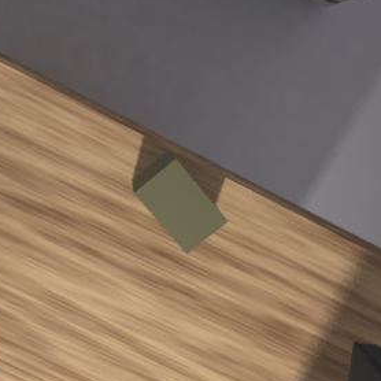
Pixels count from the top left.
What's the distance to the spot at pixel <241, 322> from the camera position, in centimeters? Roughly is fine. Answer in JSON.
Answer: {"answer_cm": 23}
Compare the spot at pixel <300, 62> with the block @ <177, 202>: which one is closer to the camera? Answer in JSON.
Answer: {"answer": "block @ <177, 202>"}
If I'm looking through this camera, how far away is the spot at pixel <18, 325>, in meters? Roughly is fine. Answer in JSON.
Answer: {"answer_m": 0.21}
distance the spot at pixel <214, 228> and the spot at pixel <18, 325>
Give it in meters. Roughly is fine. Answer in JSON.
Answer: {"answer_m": 0.11}
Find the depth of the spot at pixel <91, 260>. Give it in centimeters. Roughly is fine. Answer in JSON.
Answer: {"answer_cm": 21}
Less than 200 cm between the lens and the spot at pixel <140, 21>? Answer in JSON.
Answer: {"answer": true}
